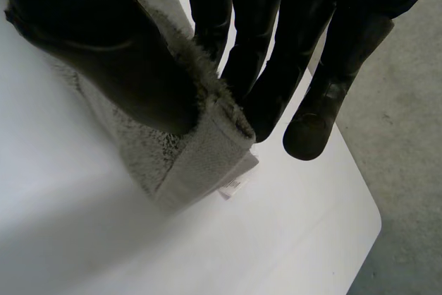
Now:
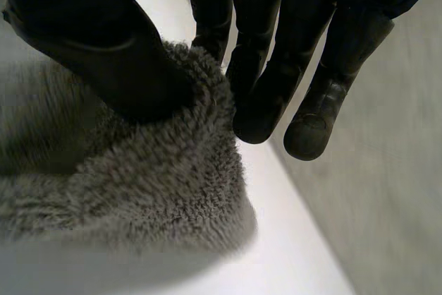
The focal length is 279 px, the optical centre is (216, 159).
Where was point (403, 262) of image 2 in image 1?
[394, 127]
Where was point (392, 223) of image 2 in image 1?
[389, 93]
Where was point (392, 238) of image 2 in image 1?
[388, 107]
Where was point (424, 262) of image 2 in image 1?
[412, 126]
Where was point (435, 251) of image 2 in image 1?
[423, 115]
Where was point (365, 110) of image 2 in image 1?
out of view
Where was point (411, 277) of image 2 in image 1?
[399, 139]
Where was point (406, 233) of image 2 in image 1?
[400, 102]
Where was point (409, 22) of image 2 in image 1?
out of view
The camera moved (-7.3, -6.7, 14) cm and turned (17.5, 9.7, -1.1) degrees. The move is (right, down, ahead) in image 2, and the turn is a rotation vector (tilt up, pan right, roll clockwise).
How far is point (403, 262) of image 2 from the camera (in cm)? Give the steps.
Same point in image 1: (394, 127)
Lens distortion: small
Without the rotation = (394, 127) rotated by (-17.5, -9.7, 1.1) degrees = (335, 215)
Parallax in x = 335 - 403 = -68 px
Pixels from centre = 335 - 216 = 119 px
Depth = (focal length · move right - pixels from centre · move ahead) / parallax = (279 · (-7.3) - 119 · 14) / (-68) = (-2036.7 - 1666) / (-68) = -3702.7 / (-68) = 54.5 cm
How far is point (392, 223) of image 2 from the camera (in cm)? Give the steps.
Same point in image 1: (389, 93)
Lens distortion: small
Without the rotation = (389, 93) rotated by (-17.5, -9.7, 1.1) degrees = (327, 184)
Parallax in x = 327 - 392 = -65 px
Pixels from centre = 327 - 216 = 111 px
Depth = (focal length · move right - pixels from centre · move ahead) / parallax = (279 · (-7.3) - 111 · 14) / (-65) = (-2036.7 - 1554) / (-65) = -3590.7 / (-65) = 55.2 cm
